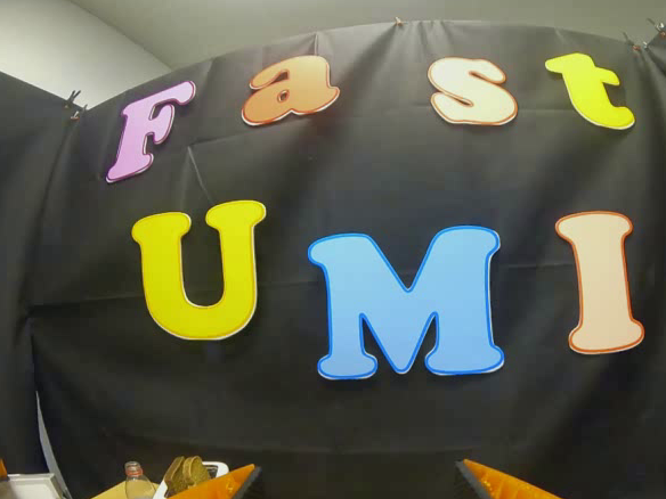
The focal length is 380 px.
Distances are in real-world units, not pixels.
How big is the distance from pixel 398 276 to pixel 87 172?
873 mm

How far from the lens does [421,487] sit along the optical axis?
536 mm

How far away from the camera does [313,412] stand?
2.031 ft

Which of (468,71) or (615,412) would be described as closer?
(615,412)

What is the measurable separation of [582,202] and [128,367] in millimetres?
1063

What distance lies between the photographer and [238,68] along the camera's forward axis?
0.848 meters

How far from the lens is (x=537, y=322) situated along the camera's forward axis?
1.844ft

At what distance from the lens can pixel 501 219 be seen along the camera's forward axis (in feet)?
2.036

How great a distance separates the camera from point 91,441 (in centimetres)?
67.8

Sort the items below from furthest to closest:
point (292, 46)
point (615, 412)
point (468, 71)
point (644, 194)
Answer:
point (292, 46) > point (468, 71) > point (644, 194) > point (615, 412)

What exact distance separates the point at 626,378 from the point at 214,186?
3.148ft

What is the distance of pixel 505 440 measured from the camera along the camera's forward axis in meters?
0.522

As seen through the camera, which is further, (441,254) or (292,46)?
(292,46)

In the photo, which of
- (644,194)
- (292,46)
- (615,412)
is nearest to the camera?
(615,412)

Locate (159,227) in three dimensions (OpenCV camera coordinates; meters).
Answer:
(-0.395, -0.072, 0.771)

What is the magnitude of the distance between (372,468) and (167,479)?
1.257 ft

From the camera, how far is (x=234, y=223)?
73.2 cm

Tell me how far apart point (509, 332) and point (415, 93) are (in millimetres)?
585

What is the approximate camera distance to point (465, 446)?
1.767ft

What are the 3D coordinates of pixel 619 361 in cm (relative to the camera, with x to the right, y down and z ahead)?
(53.9, 21.0, 49.9)

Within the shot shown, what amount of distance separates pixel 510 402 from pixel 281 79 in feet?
3.106

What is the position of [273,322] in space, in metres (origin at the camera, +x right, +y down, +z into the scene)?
(-0.115, 0.156, 0.675)

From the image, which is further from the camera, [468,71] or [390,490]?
[468,71]
